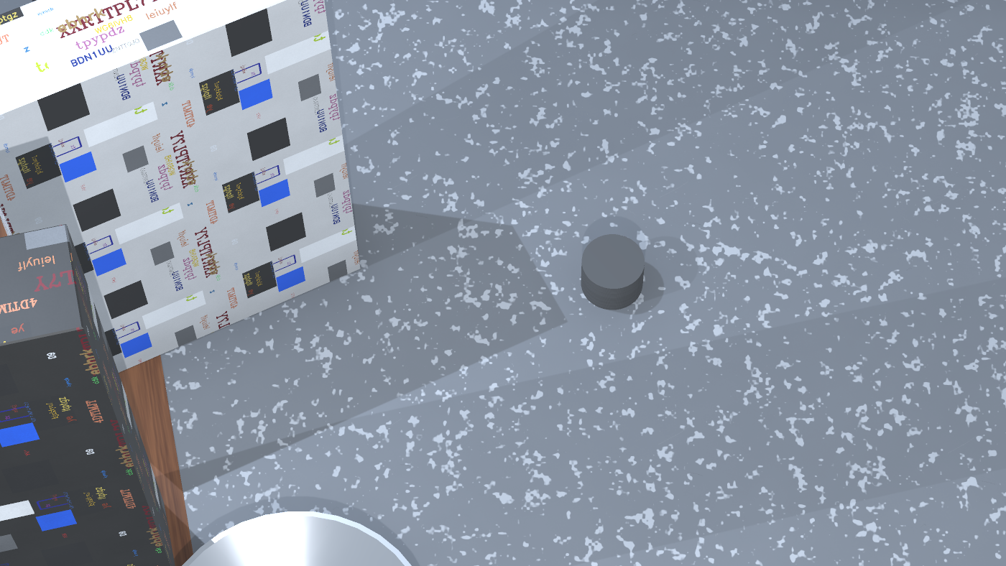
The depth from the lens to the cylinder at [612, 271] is 1.35 meters.
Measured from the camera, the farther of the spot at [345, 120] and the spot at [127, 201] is the spot at [345, 120].
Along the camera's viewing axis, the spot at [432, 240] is 1.39 meters out.
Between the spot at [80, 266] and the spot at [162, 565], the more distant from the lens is the spot at [162, 565].
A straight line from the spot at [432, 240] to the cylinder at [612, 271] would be 0.12 meters long.
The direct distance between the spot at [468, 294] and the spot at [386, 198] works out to 0.08 meters.
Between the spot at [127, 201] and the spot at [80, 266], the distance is 0.15 meters.
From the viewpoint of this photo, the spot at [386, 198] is 1.40 meters away.
